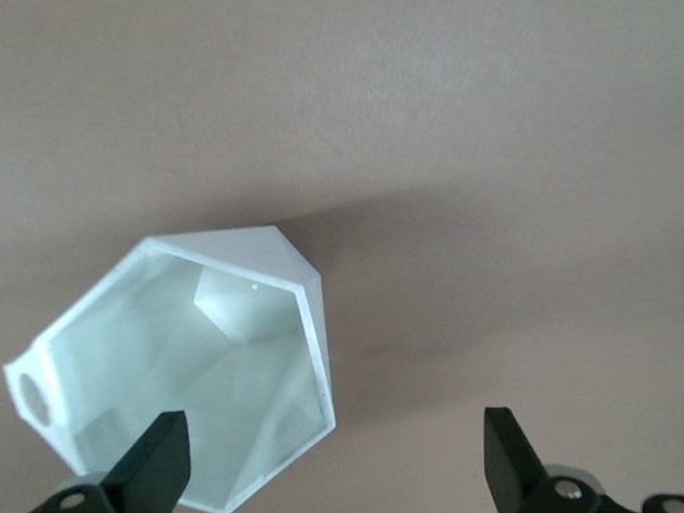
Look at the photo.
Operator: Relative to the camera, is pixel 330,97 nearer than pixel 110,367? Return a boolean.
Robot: False
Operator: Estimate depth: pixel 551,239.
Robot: From where the picture was taken, pixel 551,239 is about 24.0 centimetres away.
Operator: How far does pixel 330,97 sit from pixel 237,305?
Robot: Pixel 330,97 lies at a distance from pixel 237,305 of about 10.9 centimetres.
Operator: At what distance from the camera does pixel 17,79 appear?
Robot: The camera sees pixel 17,79 at a depth of 23.0 centimetres.
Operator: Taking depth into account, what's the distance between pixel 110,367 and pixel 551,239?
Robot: The distance from pixel 110,367 to pixel 551,239 is 19.8 centimetres.
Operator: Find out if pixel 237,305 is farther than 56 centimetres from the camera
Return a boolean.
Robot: False
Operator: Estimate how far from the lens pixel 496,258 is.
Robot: Pixel 496,258 appears at a camera distance of 24.2 centimetres.
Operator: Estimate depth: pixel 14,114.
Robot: Along the camera's viewing axis, pixel 14,114 is 23.4 centimetres out.
